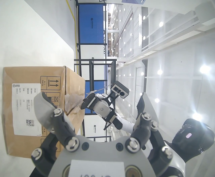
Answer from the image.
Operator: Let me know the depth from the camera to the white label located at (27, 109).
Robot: Roughly 18 centimeters
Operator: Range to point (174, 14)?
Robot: Roughly 308 centimeters
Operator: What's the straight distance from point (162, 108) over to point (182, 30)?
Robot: Roughly 392 centimeters
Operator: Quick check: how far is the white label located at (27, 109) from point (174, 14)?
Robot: Roughly 551 centimeters
